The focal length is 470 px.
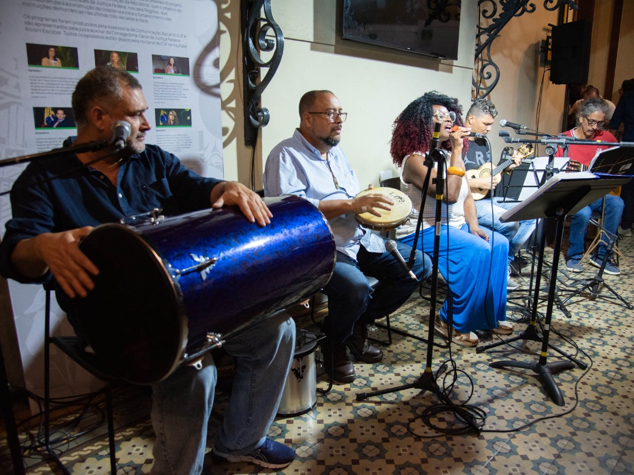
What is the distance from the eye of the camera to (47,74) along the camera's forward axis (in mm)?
1900

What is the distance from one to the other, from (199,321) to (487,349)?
6.71 feet

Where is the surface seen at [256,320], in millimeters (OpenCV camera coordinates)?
(-190, 261, 1488)

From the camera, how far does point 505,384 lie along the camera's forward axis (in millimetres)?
2389

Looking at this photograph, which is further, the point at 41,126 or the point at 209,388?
the point at 41,126

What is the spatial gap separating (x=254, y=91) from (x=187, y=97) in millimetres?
437

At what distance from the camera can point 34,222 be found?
56.8 inches

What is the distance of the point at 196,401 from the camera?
1477 mm

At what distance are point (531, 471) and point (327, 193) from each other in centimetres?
151

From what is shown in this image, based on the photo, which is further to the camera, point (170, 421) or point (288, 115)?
point (288, 115)

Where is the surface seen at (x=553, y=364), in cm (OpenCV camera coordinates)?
(126, 68, 248)

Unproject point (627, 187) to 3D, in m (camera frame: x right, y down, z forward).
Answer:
(3.54, -0.57, 5.29)

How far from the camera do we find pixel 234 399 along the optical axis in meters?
1.75

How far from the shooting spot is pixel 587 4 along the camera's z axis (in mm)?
6851

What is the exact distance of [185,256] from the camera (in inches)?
48.4

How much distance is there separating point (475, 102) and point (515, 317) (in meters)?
1.80

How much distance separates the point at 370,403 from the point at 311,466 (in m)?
0.51

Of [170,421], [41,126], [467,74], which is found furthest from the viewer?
[467,74]

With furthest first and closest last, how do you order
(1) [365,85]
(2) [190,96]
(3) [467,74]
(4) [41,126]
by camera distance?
(3) [467,74]
(1) [365,85]
(2) [190,96]
(4) [41,126]

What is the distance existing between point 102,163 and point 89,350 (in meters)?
0.63

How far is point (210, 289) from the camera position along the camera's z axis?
126cm

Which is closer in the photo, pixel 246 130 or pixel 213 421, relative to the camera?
pixel 213 421

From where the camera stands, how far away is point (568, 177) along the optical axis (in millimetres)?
1980
